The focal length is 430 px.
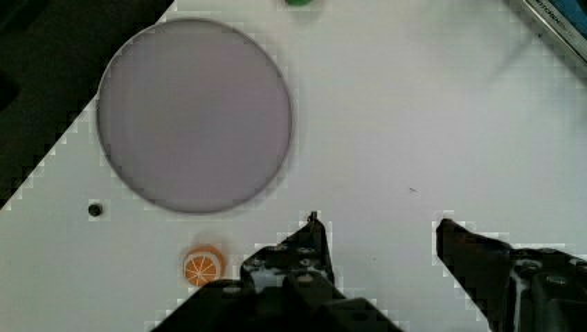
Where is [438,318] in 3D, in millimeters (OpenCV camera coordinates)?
(155, 176, 479)

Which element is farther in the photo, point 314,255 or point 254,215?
point 254,215

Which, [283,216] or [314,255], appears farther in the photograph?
[283,216]

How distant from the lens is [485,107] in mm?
492

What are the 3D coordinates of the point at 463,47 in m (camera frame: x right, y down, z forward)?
(0.188, -0.131, 0.494)

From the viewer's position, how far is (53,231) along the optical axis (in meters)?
0.475

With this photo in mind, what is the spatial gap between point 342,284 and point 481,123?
0.242 m

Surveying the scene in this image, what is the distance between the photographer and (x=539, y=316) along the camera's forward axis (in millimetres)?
112

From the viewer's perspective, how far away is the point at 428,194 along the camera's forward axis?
19.13 inches

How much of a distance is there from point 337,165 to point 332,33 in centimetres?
15.0

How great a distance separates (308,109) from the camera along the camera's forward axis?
486 millimetres

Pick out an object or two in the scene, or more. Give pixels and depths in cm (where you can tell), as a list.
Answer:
- grey-lilac plate (193, 115)
- orange slice (204, 266): 47.6 cm

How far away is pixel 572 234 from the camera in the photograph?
0.489 metres

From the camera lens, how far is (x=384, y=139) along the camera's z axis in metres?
0.488

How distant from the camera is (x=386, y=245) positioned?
0.483 metres

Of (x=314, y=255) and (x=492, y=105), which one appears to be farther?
(x=492, y=105)

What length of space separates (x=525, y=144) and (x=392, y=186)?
0.161 metres

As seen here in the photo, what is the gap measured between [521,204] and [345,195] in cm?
20.1
